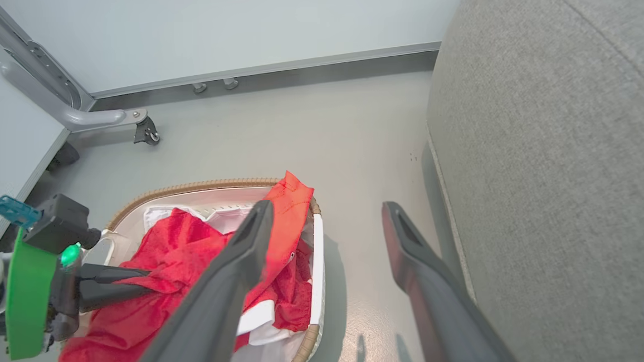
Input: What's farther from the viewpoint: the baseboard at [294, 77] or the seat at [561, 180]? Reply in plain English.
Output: My answer is the baseboard.
